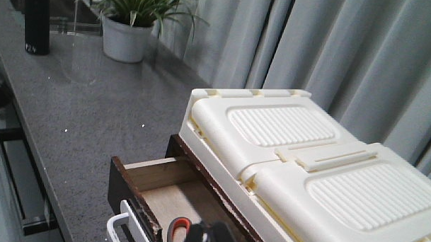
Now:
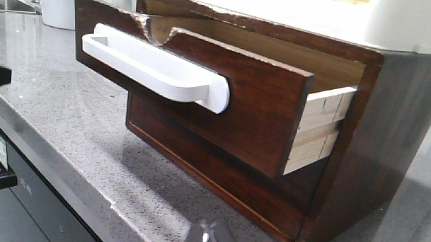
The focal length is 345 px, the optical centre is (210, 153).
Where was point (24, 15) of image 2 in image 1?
[90, 37]
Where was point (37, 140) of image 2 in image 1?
[71, 240]
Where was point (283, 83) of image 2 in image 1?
out of view
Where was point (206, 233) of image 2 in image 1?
on the gripper
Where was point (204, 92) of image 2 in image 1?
out of view
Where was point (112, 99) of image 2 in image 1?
hidden
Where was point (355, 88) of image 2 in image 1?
out of view
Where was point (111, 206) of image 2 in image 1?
out of view
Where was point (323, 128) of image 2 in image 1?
out of view
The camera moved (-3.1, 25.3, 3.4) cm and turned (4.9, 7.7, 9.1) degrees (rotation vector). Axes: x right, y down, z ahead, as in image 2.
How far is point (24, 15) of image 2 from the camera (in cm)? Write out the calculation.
Match in image 1: (90, 37)
Lens distortion: small
Without the rotation = (90, 37) rotated by (-4.9, -7.7, -9.1) degrees = (23, 88)
Shift in y = 88 - 15 = 73 px
Pixels from centre = 88 - 153 = -65 px
Depth = (focal length × move down - pixels from centre × move ahead) / shift = (345 × 25.3 - (-65) × 3.4) / 73 = (8728.5 - (-221)) / 73 = 8949.5 / 73 = 122.6 cm
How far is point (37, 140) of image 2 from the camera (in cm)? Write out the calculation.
Match in image 1: (71, 240)
Lens distortion: small
Without the rotation = (71, 240) rotated by (-4.9, -7.7, -9.1) degrees = (29, 306)
Shift in y = 306 - 140 = 166 px
Pixels from centre = 306 - 153 = 153 px
Depth = (focal length × move down - pixels from centre × move ahead) / shift = (345 × 25.3 - 153 × 3.4) / 166 = (8728.5 - 520.2) / 166 = 8208.3 / 166 = 49.4 cm
